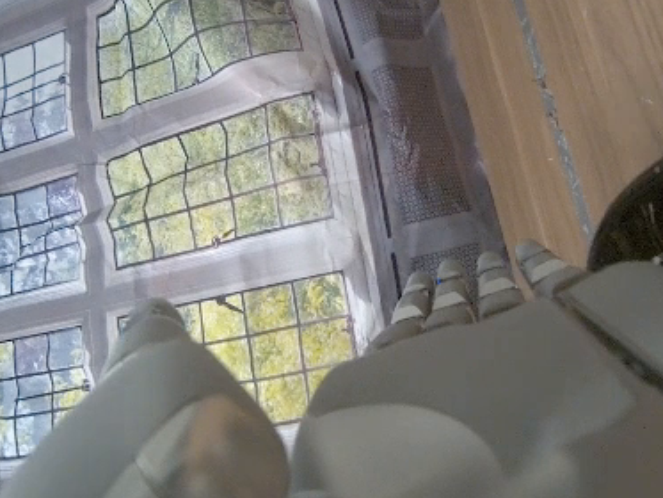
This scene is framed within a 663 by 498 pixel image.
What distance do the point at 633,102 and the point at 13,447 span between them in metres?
0.866

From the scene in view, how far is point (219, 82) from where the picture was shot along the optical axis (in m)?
0.573

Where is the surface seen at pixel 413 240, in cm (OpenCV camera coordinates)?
(11.0, -1.0, 51.3)

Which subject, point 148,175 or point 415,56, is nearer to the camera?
point 415,56

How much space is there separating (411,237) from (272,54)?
301 mm

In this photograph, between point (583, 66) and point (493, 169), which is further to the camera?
point (493, 169)

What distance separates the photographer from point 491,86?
41.3 centimetres

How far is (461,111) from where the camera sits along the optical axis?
0.551 m

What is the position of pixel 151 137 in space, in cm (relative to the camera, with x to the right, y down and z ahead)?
(-26.4, -15.3, 61.7)

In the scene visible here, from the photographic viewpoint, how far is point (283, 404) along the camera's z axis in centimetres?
52.9

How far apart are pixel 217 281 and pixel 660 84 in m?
0.518

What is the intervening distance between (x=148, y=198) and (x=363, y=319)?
0.361 m

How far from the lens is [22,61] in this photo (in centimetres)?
72.6

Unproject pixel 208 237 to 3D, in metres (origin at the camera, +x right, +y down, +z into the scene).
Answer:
(-0.169, -0.016, 0.577)

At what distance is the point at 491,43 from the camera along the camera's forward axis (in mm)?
378

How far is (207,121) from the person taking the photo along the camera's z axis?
1.911 ft

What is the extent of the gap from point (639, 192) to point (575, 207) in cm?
18.3

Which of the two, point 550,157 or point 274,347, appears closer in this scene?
point 550,157

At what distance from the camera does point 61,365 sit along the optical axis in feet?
2.136

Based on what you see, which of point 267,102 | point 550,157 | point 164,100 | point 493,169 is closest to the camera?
point 550,157

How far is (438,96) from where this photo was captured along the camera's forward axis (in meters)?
0.548

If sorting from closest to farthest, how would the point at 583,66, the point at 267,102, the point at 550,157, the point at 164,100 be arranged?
the point at 583,66
the point at 550,157
the point at 267,102
the point at 164,100

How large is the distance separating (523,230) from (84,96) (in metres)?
0.686
